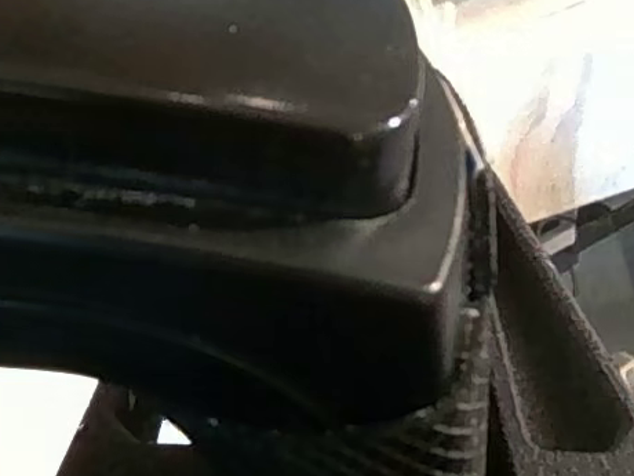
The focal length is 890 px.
**I want to know how far the spot at <269, 400> is from the camera.**
It's about 6 centimeters away.

**distance from camera to the spot at <625, 10>?**
Approximately 140 centimeters.

**Between the spot at <269, 400> and the spot at <499, 8>, what's the distance?**
The distance is about 165 centimeters.

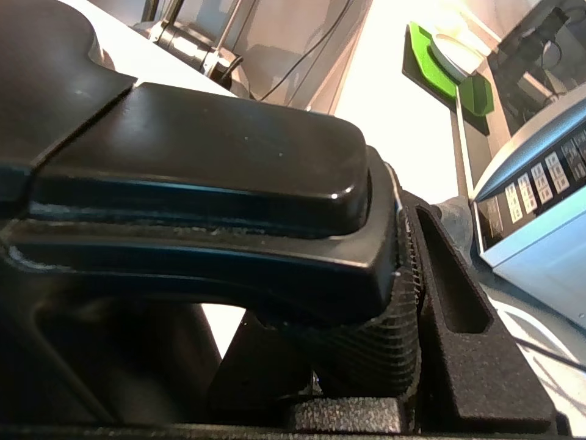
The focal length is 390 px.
**I want to know how far the spot at <541, 34> is from the camera.**
It's about 58 centimeters away.

**distance from camera to the spot at <187, 50>?**
Approximately 110 centimeters.

**Between the spot at <187, 50> and the spot at <473, 110>, what's the distance?**
The distance is about 78 centimeters.

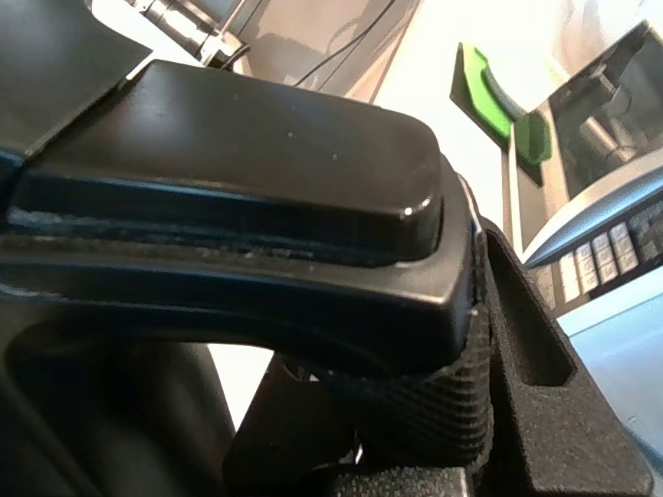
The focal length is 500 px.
**I want to know how far the spot at <641, 355> is from the camera.**
It's about 47 centimeters away.

**distance from camera to the spot at <491, 134>?**
Approximately 84 centimeters.

**Between the spot at <563, 116> and the spot at <641, 355>, what's the distance?**
The distance is about 37 centimeters.

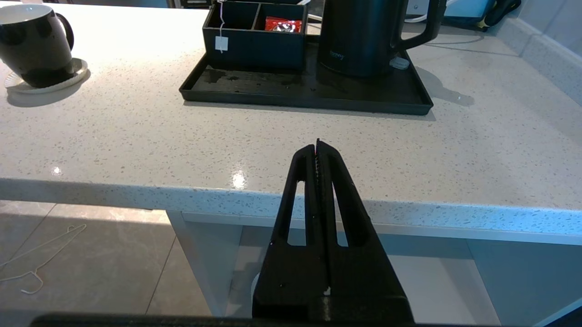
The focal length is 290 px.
**I want to know how far the spot at <178, 278> is from the camera.**
It's about 120 centimeters away.

**distance from camera to the spot at <44, 288>?**
Approximately 115 centimeters.

**Between the spot at <59, 254> and the spot at <178, 278>, what's the distance?**
The distance is about 54 centimeters.

